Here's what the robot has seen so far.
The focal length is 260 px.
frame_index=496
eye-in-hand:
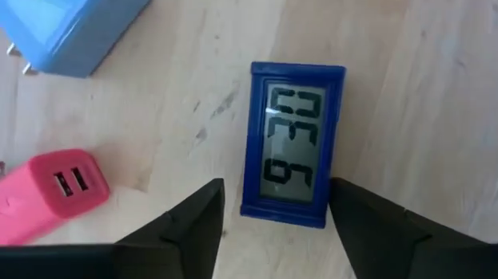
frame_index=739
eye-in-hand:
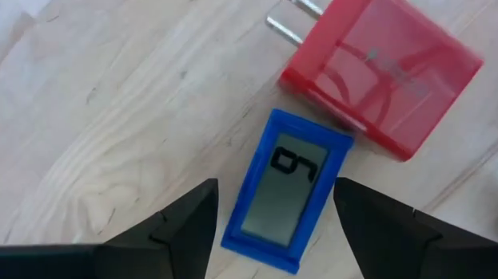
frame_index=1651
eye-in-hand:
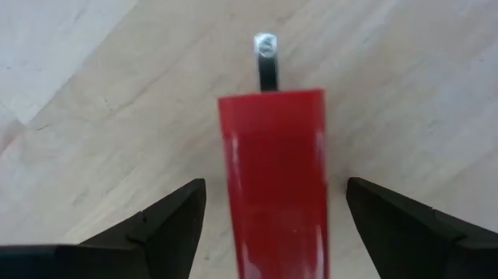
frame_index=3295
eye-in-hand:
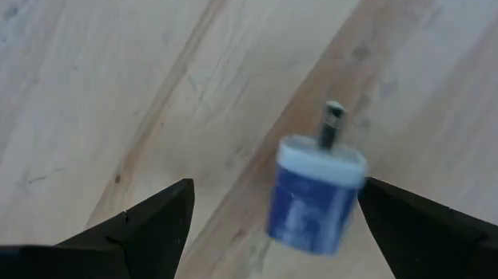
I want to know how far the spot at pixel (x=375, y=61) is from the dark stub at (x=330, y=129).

around 3.9 centimeters

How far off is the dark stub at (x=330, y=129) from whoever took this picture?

around 11.3 centimeters

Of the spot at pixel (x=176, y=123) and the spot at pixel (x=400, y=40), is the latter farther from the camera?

no

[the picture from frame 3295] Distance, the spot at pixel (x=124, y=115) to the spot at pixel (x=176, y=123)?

around 2.9 centimeters

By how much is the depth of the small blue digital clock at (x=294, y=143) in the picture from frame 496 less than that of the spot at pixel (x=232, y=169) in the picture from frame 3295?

4.3 centimeters

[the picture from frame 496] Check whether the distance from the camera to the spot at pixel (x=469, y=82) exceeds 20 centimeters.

no

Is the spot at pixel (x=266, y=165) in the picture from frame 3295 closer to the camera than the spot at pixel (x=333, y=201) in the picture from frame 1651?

no

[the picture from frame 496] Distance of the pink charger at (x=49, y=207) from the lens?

around 11.0 centimeters

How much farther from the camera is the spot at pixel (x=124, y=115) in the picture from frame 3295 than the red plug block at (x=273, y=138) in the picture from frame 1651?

3.4 centimeters

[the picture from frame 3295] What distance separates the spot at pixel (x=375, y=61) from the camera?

around 11.8 centimeters

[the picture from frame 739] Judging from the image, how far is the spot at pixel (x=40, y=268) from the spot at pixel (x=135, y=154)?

around 9.5 centimeters

